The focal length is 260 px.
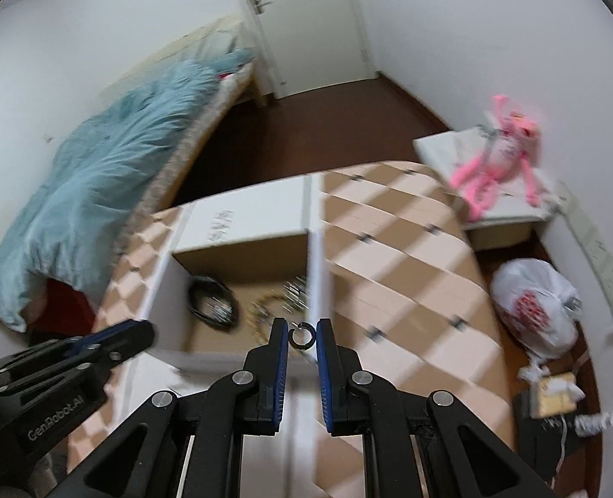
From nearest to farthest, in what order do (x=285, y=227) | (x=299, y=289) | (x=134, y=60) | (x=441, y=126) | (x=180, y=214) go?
(x=299, y=289) < (x=285, y=227) < (x=180, y=214) < (x=441, y=126) < (x=134, y=60)

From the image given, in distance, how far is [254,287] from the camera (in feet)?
0.987

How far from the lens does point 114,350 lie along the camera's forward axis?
10.8 cm

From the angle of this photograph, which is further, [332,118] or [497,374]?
[332,118]

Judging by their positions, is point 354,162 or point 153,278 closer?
point 153,278

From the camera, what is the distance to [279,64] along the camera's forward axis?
1872 millimetres

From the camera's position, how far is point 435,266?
0.259 metres

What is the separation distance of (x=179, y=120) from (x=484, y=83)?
1.071 metres

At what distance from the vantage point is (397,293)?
0.253 m

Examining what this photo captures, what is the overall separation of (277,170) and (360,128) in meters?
0.554

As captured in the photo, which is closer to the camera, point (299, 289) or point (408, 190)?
point (299, 289)

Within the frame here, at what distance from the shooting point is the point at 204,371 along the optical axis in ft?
0.760

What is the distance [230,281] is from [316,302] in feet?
0.499

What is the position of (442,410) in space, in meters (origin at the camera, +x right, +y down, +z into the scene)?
(0.040, 0.046, 0.059)

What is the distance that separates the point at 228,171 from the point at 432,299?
1.425m

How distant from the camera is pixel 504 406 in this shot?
0.149 meters

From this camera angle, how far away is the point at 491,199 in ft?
1.946

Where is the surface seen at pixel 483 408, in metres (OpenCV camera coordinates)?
(0.153, 0.134, 0.157)

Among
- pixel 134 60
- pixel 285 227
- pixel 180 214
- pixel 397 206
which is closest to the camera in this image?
pixel 397 206

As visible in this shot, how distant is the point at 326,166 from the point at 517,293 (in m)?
0.984

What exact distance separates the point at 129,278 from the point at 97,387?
38.2 centimetres

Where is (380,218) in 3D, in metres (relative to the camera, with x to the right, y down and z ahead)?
(0.092, -0.039, 0.322)

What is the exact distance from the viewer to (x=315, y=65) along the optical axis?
1897 millimetres
